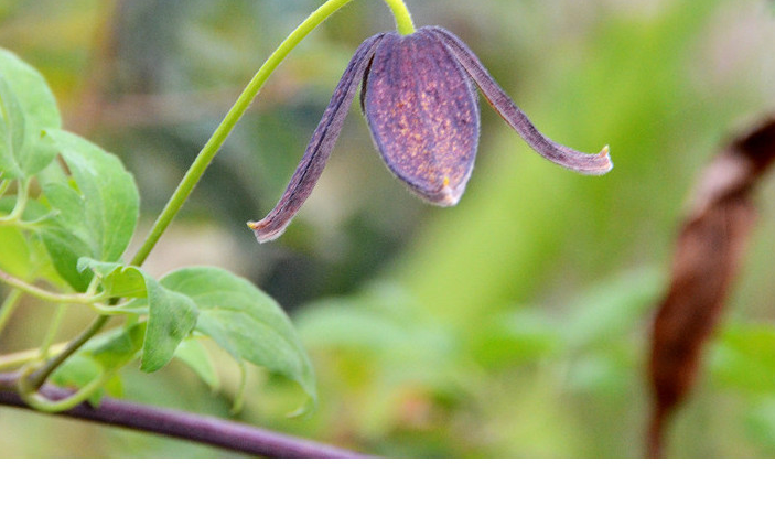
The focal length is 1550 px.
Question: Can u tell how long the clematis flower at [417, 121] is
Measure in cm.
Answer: 3.8

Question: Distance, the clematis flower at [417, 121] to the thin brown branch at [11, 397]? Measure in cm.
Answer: 5.7

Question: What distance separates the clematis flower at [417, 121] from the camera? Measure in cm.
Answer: 16.2

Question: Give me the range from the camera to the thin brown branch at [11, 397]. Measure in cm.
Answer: 17.7

